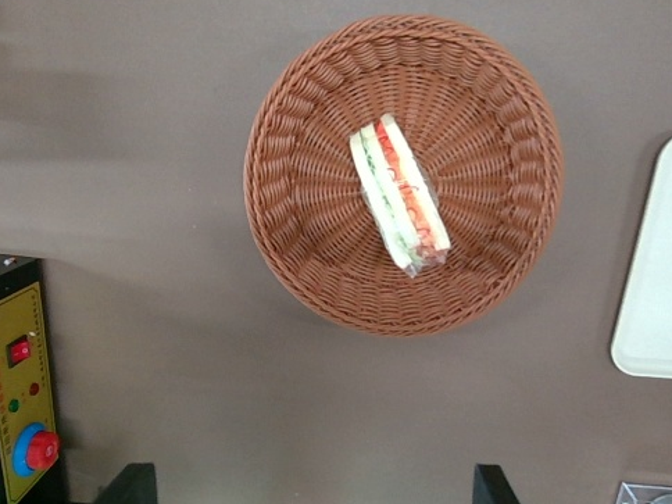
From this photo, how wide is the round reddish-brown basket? That'd be about 11.4 inches.
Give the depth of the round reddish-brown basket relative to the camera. The round reddish-brown basket sits about 20.2 inches away.
